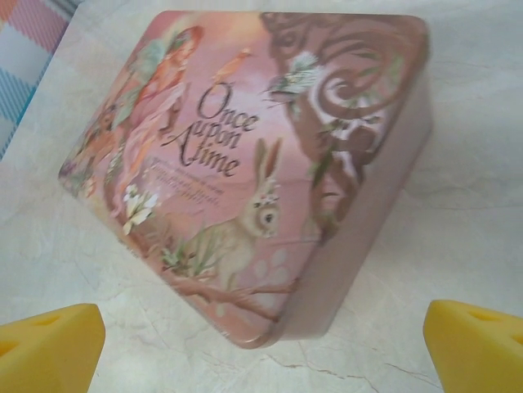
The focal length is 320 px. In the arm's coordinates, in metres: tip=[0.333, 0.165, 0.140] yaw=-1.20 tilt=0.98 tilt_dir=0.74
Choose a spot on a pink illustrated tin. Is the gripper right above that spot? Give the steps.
Pink illustrated tin: at (249, 146)
Spot straight below the gripper: (362, 331)
Error right in the image: about -0.030 m
Error up in the image: about 0.092 m
Image right, in the arm's axes = (cos(yaw), sin(yaw)) = (cos(-1.20), sin(-1.20)) = (0.362, -0.932)
Image up, in the arm's axes = (-sin(yaw), cos(yaw)) = (0.932, 0.362)
Move = error right * image right + error up * image up = -0.030 * (0.362, -0.932) + 0.092 * (0.932, 0.362) = (0.075, 0.061) m
New position = tip + move = (0.333, 0.165) + (0.075, 0.061) = (0.408, 0.226) m
Length of the move = sqrt(0.075^2 + 0.061^2) = 0.097 m
Lined up (within 0.02 m)? 0.097 >= 0.02, so no
